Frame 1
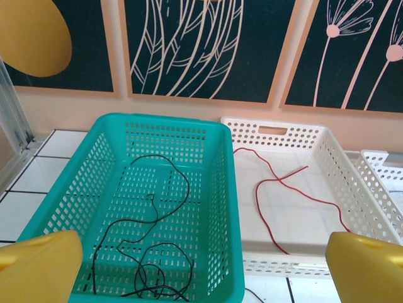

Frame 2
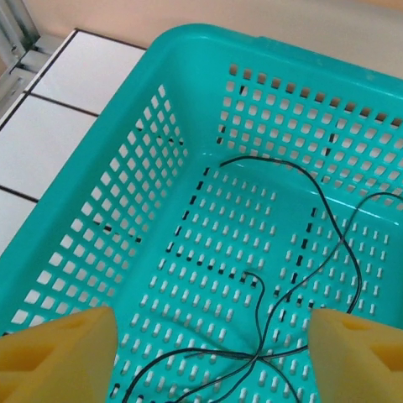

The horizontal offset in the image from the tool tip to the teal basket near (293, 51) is 5.5cm to the right.
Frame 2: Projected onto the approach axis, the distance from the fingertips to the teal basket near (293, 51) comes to 17.1cm.
